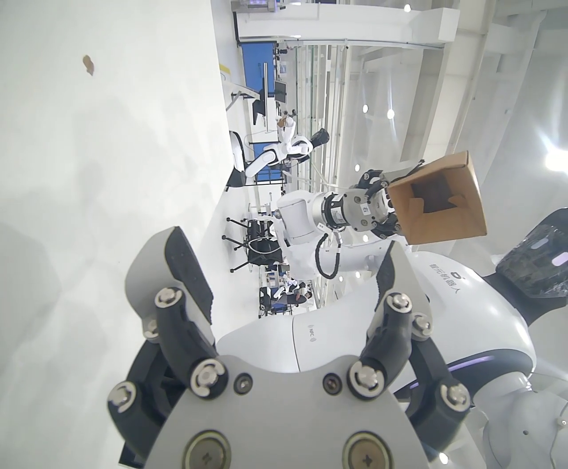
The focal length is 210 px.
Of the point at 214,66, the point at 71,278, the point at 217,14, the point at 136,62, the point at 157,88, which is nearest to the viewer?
the point at 71,278

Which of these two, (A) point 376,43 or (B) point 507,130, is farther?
(A) point 376,43

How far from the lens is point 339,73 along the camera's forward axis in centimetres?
554.2

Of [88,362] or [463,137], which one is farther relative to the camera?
[463,137]

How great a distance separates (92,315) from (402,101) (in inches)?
243.71

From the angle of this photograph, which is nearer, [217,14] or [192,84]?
[192,84]

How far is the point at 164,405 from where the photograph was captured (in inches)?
2.62

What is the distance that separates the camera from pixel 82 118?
5.47 inches

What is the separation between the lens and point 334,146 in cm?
654.2

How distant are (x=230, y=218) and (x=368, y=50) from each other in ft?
17.622

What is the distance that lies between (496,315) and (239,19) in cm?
592.4

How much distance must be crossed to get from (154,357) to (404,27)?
602.1 cm

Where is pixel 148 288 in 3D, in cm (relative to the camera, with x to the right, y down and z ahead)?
(-5.7, 2.2, 8.3)

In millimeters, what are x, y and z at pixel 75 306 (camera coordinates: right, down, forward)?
(-133, 44, 122)

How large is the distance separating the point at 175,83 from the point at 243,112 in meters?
4.258

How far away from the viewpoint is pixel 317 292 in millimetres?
5725

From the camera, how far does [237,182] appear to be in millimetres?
2796

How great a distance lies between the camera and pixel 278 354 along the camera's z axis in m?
0.417

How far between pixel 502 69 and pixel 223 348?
532.1 cm

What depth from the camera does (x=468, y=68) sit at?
3505 millimetres

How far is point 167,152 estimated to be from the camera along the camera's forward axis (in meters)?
0.264

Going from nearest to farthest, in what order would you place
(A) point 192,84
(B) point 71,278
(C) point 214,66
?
(B) point 71,278
(A) point 192,84
(C) point 214,66

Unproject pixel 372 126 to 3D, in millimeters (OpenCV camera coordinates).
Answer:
(2329, -3022, 5851)
